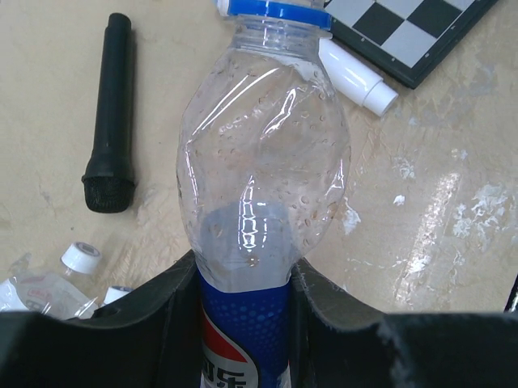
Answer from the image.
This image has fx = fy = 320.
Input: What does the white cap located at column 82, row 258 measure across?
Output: roughly 2.9 centimeters
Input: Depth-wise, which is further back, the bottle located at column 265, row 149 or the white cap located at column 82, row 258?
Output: the white cap
